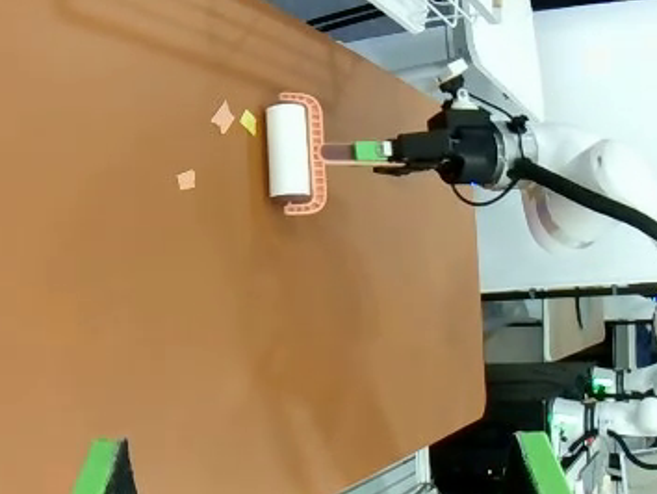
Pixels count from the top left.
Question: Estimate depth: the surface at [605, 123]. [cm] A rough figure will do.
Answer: Around 221cm.

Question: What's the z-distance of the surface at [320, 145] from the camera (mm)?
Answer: Around 740mm.

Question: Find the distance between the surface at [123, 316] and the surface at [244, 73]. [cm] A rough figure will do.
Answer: Around 31cm.

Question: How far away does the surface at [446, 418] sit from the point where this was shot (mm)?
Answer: Around 1070mm.

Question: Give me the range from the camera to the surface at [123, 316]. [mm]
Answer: Around 520mm.

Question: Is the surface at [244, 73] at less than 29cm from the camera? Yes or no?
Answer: No.

